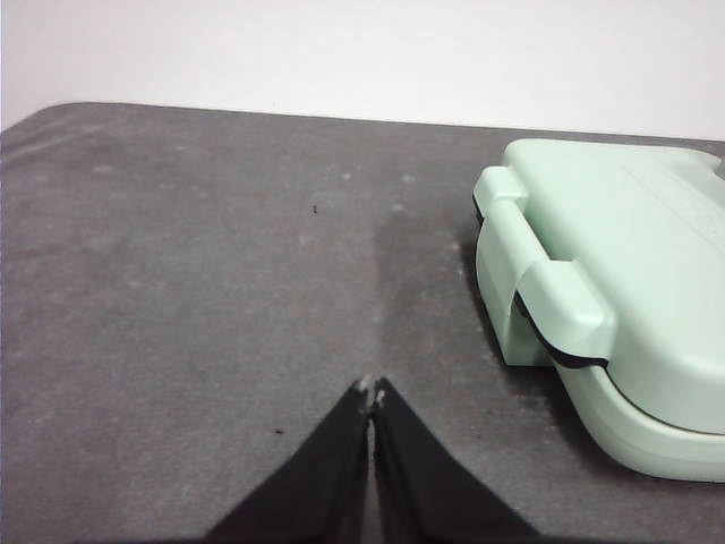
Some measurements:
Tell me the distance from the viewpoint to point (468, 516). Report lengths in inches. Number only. 2.7
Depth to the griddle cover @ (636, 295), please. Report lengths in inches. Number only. 8.8
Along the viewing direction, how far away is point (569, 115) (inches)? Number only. 27.9
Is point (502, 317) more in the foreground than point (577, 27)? yes
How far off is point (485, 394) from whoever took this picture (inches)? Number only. 11.3
